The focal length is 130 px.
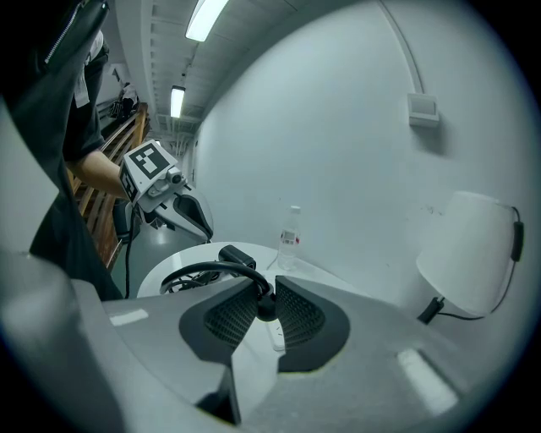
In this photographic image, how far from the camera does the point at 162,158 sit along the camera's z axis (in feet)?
0.548

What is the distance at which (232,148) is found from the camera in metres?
1.052

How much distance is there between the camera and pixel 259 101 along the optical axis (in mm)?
721

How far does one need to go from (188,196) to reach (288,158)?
0.481 m

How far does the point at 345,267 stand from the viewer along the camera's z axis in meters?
0.390

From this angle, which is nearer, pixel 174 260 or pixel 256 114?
pixel 174 260

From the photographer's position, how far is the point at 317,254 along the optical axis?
1.562 feet

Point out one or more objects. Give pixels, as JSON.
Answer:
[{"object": "plug", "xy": [266, 308]}, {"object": "cord", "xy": [210, 264]}]

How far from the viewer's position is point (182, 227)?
0.596ft

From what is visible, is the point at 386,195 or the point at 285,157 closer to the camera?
the point at 386,195

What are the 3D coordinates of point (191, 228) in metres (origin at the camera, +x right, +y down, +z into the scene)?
(-0.127, 0.024, 0.190)

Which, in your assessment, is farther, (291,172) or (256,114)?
(256,114)

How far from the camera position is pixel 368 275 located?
328 mm

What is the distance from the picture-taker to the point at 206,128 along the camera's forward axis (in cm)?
190.1

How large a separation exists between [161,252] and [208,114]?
8.124 feet

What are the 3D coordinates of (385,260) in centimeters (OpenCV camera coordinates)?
(34.7, 13.7, 29.2)

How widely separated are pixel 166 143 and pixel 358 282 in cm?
556.9

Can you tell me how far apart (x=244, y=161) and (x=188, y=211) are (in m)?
0.751
